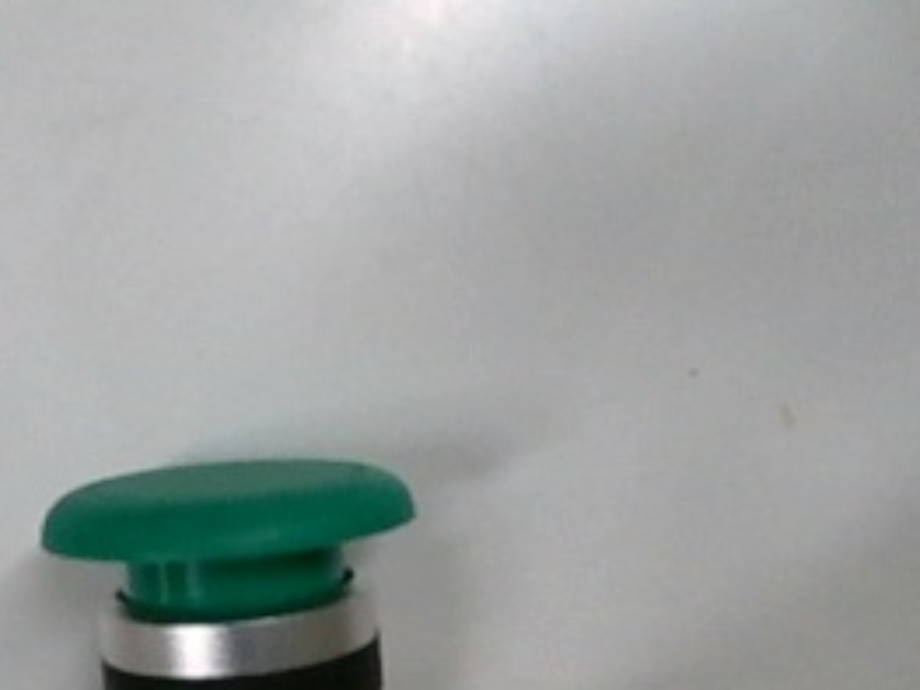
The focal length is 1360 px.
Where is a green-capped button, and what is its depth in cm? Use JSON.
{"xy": [222, 541], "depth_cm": 12.2}
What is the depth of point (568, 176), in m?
0.16
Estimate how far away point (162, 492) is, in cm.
13.2
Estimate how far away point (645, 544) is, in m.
0.16
